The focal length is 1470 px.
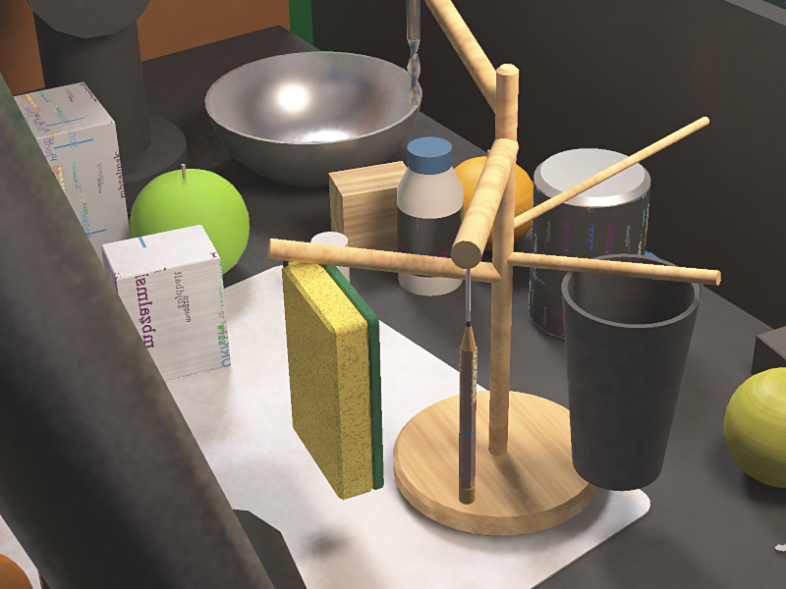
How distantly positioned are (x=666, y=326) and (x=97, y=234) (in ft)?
1.468

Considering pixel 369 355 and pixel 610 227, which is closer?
pixel 369 355

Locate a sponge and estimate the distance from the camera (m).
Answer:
(334, 376), 0.729 m

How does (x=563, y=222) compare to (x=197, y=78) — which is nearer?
(x=563, y=222)

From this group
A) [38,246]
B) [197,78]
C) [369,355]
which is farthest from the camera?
[197,78]

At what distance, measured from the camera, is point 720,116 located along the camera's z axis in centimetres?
102.6

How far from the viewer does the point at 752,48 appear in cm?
98.0

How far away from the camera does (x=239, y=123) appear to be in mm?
1194

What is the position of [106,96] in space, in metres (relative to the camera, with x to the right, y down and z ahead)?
(-0.212, -0.147, 1.090)

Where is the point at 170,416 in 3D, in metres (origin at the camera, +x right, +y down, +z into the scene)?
(-0.072, 0.040, 0.478)

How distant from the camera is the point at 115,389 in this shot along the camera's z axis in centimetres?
44.9

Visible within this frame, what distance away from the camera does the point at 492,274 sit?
78.0 centimetres

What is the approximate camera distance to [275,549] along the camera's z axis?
58.2cm

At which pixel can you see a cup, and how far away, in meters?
[624,370], 0.733 meters

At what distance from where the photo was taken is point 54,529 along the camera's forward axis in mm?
465

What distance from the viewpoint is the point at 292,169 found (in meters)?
1.103

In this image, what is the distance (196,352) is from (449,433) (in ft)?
0.586

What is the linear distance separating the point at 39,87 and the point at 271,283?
40.9cm

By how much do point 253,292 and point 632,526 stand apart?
33.7 cm
